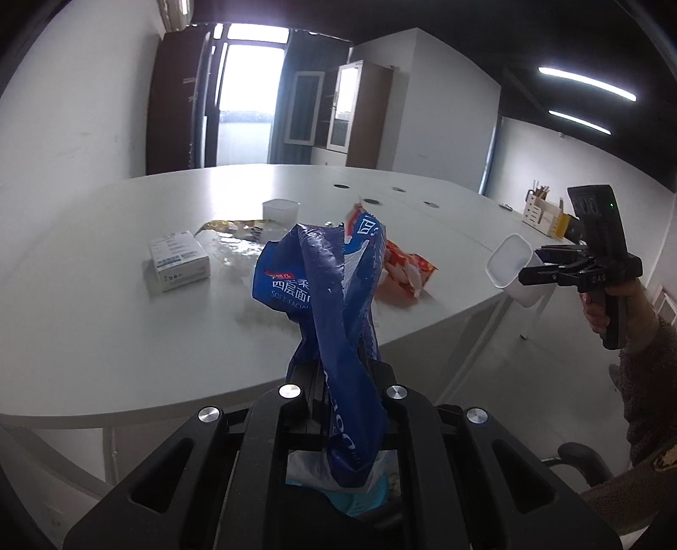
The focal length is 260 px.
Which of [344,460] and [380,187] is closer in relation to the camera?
[344,460]

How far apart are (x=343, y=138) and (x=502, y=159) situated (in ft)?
11.124

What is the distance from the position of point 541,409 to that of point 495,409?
35.1 cm

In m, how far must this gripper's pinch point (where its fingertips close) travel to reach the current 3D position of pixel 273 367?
0.113

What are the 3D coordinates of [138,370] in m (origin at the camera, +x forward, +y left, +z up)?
(0.178, 0.187, -0.082)

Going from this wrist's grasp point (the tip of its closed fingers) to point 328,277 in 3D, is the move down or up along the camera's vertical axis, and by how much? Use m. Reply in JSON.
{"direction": "up", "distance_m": 0.036}

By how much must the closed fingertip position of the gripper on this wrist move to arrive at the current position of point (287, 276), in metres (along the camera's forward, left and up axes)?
(0.003, 0.027, 0.037)

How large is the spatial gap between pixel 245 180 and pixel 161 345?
748 mm

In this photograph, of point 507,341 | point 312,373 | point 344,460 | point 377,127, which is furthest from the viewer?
point 377,127

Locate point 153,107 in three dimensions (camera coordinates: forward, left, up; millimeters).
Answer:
(1434, 1615, 1498)

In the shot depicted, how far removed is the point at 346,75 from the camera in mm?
2138

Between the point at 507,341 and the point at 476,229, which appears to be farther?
the point at 507,341

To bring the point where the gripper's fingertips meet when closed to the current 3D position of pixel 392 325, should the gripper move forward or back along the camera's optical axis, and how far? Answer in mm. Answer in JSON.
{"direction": "forward", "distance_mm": 160}

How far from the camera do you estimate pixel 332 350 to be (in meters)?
0.082

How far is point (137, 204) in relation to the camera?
54.6 cm

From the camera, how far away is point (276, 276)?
136 mm

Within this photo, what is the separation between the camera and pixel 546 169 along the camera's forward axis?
3.191 m

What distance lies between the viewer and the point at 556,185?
3.123m

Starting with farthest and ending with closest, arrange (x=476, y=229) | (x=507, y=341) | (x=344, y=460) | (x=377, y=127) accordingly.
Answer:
1. (x=377, y=127)
2. (x=507, y=341)
3. (x=476, y=229)
4. (x=344, y=460)

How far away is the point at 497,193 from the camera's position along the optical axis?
4.091 meters

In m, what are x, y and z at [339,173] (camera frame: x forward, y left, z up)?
(1.106, 0.007, 0.483)

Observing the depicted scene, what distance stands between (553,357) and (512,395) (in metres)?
0.655

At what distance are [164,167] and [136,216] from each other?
1953 millimetres

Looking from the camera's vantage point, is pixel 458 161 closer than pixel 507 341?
No

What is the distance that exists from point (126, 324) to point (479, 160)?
12.683 feet

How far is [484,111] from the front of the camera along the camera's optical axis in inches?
98.71

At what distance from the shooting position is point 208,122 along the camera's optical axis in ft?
8.243
